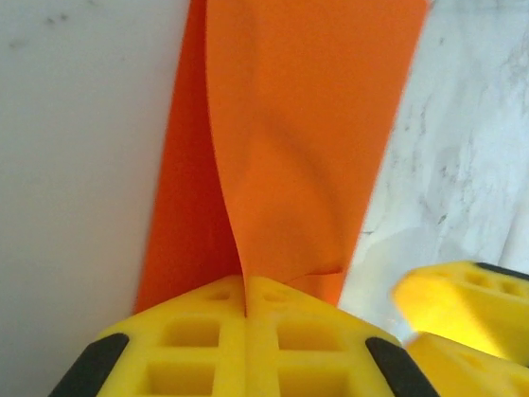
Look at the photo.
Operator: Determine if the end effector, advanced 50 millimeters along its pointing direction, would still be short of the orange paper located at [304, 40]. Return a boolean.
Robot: false
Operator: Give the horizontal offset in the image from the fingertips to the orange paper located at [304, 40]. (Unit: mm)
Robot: right: 15 millimeters
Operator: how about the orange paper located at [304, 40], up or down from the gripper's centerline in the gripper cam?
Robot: up
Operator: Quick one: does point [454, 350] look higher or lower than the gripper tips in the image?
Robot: lower
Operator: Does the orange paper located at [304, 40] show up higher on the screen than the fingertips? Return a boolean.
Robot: true
